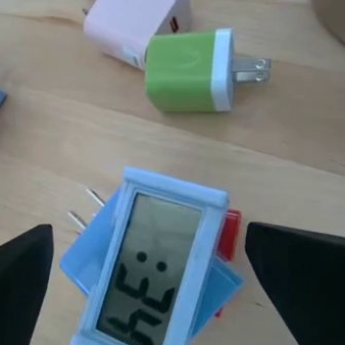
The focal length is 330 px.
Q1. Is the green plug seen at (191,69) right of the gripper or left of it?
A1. right

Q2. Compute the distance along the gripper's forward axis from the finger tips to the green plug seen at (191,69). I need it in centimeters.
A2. around 6.1 cm

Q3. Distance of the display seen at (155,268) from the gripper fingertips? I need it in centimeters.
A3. around 1.0 cm

